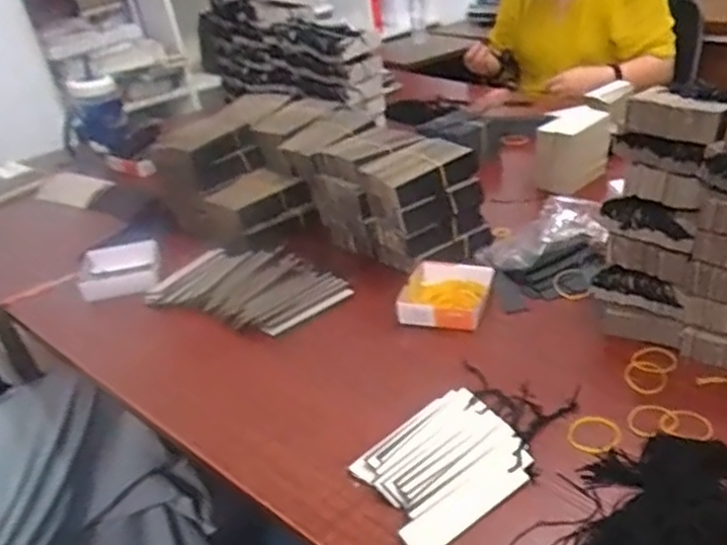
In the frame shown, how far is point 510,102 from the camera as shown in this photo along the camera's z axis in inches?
67.98

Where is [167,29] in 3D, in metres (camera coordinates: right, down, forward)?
(-0.623, -0.793, 2.578)

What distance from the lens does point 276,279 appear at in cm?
97.2

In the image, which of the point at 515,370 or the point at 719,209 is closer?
the point at 719,209

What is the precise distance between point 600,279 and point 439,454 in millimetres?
305

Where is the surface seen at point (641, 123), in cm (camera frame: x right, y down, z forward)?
(28.0, -15.0, 68.9)

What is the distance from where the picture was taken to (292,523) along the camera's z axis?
0.609 m

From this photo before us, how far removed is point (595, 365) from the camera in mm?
743

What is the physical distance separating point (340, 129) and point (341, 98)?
24.3 centimetres

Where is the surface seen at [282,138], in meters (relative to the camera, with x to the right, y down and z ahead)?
(-0.121, -0.209, 1.188)

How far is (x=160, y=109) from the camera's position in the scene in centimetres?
257.4

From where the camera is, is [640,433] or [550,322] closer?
[640,433]

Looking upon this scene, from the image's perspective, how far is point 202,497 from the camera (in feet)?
3.913

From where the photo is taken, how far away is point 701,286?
0.706m

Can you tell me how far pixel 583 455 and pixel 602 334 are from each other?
212mm

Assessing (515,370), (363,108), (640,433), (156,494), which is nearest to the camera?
(640,433)

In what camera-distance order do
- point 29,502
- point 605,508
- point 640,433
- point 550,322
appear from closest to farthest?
point 605,508 → point 640,433 → point 550,322 → point 29,502

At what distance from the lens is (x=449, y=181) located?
955 millimetres

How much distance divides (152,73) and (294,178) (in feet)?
4.801

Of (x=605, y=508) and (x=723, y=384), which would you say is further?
(x=723, y=384)

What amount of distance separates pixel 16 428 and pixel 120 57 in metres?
1.551

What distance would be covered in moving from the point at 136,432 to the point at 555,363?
620 millimetres

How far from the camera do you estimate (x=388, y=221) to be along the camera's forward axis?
0.977m
